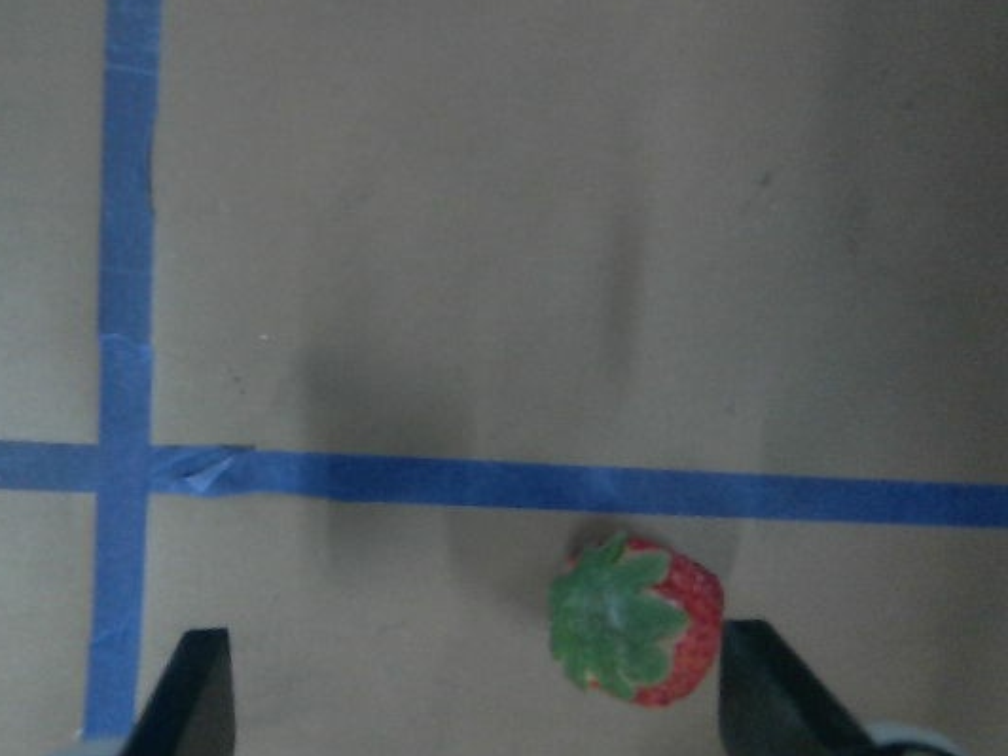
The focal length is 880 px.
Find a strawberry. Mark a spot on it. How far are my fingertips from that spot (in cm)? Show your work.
Where the fingertips would meet: pixel (471, 653), depth ≈ 16.0 cm
Strawberry: pixel (635, 607), depth ≈ 16.0 cm
Ahead = object depth - fingertip depth = 16.0 - 16.0 = 0.0 cm
Right of the fingertips ≈ 3.0 cm
Down from the fingertips ≈ -0.9 cm
Total distance = √(ahead² + right² + down²) = √(0.0² + 3.0² + (-0.9)²) = 3.1 cm
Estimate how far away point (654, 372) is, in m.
0.180
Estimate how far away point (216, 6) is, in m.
0.160
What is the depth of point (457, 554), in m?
0.183
